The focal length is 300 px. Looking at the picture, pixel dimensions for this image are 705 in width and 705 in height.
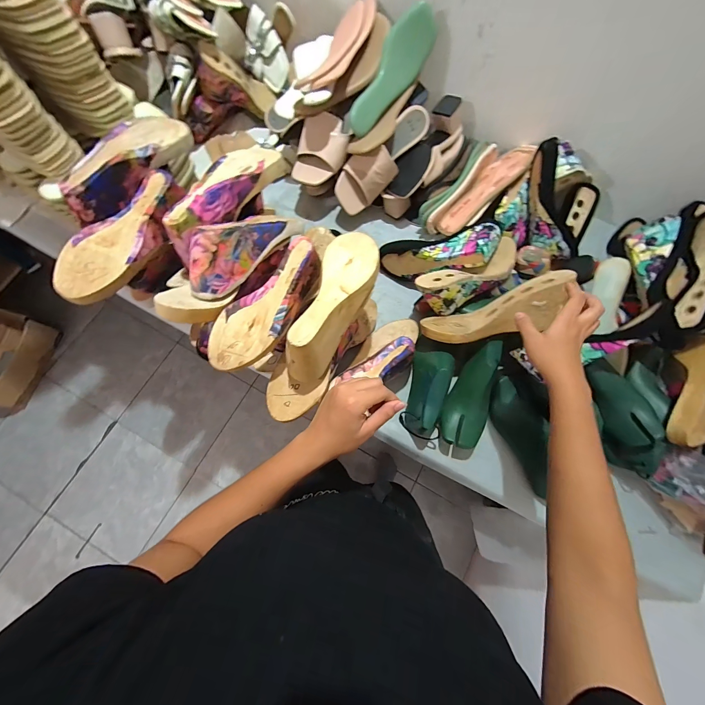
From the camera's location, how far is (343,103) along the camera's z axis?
61.8cm

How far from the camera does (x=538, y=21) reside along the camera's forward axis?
1.916 ft

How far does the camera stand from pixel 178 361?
137.2 cm

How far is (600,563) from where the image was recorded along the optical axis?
28.0 cm

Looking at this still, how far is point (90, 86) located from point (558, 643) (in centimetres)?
90.2

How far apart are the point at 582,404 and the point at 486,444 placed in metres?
0.245

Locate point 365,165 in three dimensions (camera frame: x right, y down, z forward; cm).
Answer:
(2.7, -38.6, 63.3)

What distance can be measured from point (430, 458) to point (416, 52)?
76.8cm

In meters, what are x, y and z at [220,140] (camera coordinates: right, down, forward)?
(-0.323, -0.516, 0.745)

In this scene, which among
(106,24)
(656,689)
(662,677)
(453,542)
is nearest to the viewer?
(656,689)

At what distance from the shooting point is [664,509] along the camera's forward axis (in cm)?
53.5

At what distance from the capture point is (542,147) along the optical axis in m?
0.540

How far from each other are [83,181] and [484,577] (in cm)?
152.6

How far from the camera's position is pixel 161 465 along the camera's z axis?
1.259 m

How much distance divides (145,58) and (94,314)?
1190mm

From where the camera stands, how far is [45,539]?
115.6 cm

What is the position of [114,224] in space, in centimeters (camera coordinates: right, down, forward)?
(-32.6, -17.4, 41.8)

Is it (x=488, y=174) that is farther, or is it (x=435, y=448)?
(x=488, y=174)

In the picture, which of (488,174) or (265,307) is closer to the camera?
(265,307)

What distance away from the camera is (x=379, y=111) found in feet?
1.999

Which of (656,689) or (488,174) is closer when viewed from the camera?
(656,689)

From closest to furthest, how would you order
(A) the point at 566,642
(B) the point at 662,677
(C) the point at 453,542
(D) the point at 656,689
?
(D) the point at 656,689, (A) the point at 566,642, (B) the point at 662,677, (C) the point at 453,542

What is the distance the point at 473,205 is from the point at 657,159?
39.2cm
